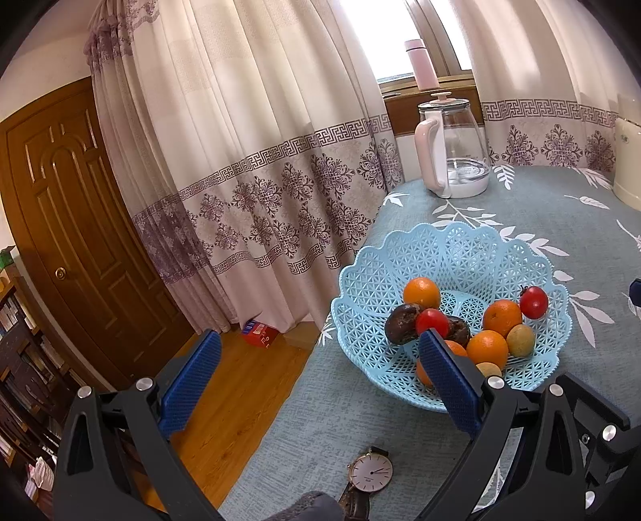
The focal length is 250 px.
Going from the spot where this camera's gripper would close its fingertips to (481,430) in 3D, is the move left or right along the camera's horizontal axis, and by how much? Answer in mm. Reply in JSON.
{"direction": "right", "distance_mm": 44}

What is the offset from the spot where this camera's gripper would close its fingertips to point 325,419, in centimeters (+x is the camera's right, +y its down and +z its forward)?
(0.6, 9.6, 4.6)

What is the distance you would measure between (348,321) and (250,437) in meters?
0.995

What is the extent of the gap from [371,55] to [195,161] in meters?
0.823

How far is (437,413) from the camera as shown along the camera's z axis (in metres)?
0.147

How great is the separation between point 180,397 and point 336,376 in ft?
0.552

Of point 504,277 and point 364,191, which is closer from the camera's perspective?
point 504,277

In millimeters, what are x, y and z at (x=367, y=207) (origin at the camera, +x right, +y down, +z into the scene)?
(147, -163, 710)

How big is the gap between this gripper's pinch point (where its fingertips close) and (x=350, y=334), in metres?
0.070

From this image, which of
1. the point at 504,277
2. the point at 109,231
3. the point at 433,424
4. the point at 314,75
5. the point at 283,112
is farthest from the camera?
the point at 109,231

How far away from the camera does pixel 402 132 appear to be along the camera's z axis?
60.0 centimetres

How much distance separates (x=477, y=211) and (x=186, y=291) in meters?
1.432

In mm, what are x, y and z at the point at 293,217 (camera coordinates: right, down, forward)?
(-85, -153, 823)

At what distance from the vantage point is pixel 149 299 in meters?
1.339

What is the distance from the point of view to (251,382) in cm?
109.3

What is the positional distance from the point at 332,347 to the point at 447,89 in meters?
0.685

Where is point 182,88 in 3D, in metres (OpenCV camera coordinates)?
(-0.529, -0.678, 0.671)

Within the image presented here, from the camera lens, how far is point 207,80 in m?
0.674

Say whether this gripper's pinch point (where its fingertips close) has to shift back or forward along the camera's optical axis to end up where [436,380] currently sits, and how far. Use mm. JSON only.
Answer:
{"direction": "back", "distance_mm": 45}

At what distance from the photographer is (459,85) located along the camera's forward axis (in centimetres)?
46.6

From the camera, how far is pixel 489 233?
22.8cm

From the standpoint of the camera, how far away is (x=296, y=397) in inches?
8.14

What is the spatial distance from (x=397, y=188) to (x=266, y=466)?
1.933 ft

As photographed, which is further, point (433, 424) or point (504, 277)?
point (504, 277)

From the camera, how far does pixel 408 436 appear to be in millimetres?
141

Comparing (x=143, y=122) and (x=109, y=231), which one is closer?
(x=143, y=122)

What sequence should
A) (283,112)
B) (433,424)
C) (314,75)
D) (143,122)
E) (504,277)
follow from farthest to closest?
1. (143,122)
2. (283,112)
3. (314,75)
4. (504,277)
5. (433,424)
